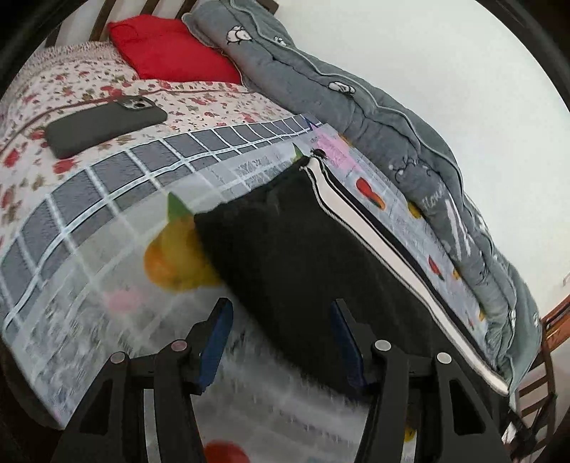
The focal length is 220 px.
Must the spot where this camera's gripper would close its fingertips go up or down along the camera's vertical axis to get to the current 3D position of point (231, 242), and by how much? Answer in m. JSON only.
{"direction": "up", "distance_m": 0.038}

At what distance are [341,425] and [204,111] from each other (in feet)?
1.249

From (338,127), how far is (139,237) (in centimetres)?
51.7

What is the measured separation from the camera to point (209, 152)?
198mm

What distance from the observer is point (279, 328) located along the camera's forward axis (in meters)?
0.127

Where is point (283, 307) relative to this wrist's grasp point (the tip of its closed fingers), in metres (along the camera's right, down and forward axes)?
(0.001, 0.002, 0.001)

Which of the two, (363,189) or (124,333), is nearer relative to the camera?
(124,333)

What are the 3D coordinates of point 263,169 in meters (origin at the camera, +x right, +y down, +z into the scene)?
(-0.020, -0.087, 0.232)

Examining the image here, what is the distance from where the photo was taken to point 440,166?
44.8 cm

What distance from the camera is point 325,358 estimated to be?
12.7 centimetres

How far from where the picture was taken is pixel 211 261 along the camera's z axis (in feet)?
0.435

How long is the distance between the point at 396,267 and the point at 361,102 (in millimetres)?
442

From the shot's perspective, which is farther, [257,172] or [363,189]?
[363,189]

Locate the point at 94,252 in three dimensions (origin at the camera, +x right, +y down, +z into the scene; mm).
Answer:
(-109, 3, 94)

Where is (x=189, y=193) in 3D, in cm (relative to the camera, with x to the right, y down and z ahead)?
(-7.0, -4.1, 15.2)

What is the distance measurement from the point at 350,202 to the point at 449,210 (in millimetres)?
378

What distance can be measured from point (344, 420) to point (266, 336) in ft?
0.282

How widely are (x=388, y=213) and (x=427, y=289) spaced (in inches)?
7.67

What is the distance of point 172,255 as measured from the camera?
12.0cm

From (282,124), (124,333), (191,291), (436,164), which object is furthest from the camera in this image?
(436,164)

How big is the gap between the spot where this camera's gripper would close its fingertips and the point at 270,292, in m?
0.010

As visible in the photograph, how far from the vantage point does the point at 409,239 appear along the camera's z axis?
412 mm

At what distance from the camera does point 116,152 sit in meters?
0.132

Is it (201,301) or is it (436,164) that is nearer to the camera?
(201,301)

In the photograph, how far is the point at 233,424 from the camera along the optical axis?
0.086 meters

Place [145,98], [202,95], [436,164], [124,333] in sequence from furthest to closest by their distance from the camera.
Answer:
[436,164] > [202,95] > [145,98] > [124,333]

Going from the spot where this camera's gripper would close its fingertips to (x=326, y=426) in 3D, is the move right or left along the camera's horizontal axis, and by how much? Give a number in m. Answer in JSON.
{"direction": "right", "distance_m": 0.030}
